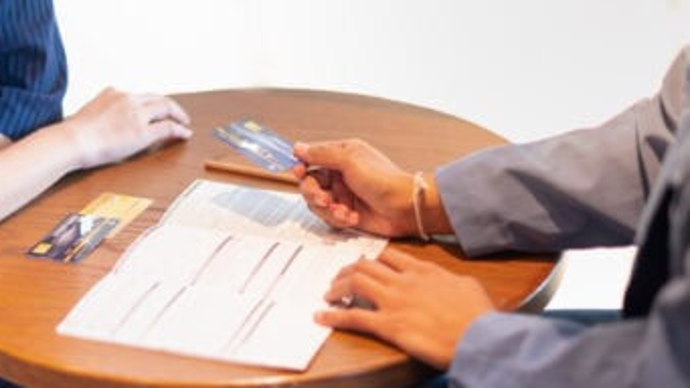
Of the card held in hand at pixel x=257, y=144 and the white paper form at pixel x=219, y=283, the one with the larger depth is the card held in hand.
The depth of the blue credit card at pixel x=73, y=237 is 1.4 m.
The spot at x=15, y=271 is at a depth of 1.3 m.
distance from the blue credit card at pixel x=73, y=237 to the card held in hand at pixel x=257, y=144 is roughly 0.3 m
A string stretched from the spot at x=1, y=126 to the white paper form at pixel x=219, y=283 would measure 0.4 m.
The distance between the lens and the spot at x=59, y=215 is 1.4 m.
